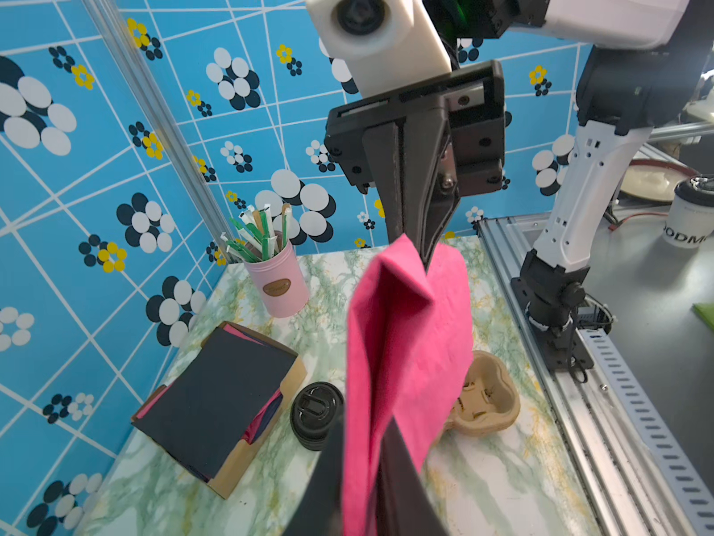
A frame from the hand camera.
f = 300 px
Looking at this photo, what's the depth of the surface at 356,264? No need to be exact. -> Depth: 30 in.
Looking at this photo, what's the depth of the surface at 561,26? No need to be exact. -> Depth: 9 in.
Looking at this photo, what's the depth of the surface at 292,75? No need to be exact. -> Depth: 25 in.
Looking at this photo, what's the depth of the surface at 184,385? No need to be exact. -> Depth: 22 in.
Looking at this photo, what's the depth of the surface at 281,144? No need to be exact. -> Depth: 28 in.
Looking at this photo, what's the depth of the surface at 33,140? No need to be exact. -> Depth: 18 in.
